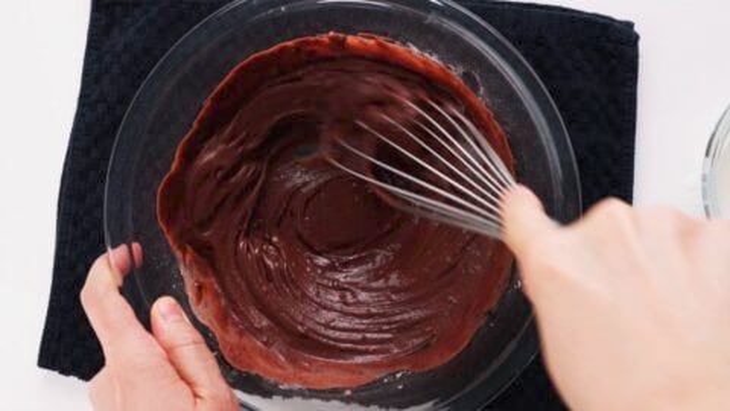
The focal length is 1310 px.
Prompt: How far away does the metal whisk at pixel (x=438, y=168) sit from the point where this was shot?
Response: about 65.5cm

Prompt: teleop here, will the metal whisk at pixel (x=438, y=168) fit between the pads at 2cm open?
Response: no

